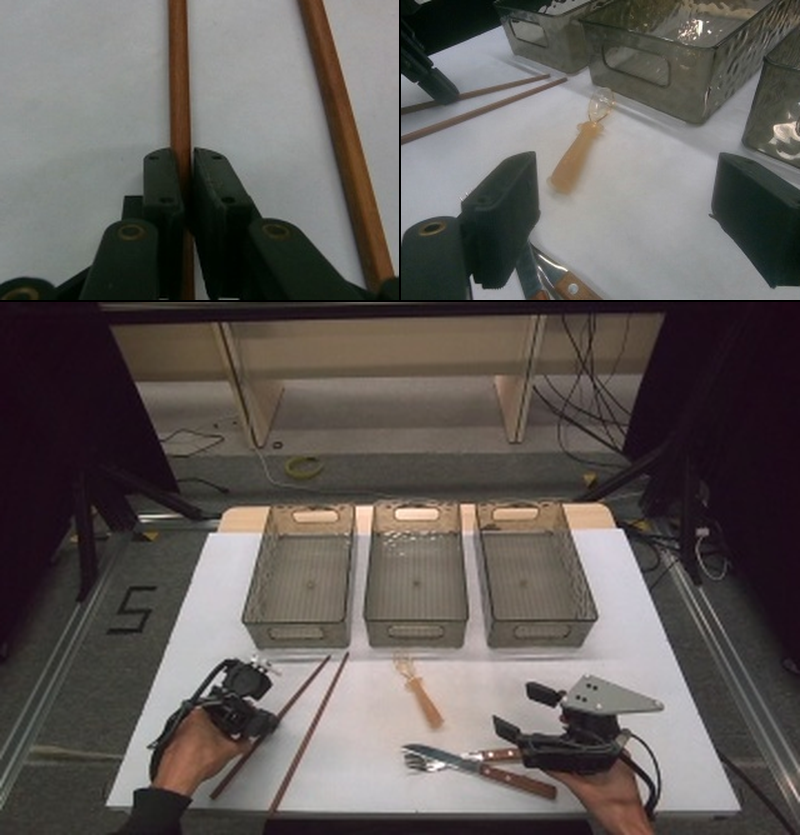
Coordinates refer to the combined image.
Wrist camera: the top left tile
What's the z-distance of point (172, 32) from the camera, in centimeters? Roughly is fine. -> It's 11 cm away.
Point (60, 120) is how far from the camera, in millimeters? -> I'd say 106 mm.
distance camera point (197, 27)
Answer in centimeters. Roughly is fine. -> Roughly 11 cm from the viewpoint.
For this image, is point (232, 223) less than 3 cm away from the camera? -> No.
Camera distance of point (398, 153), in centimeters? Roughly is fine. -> I'd say 12 cm.
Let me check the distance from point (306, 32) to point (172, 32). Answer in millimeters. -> Close to 45 mm.
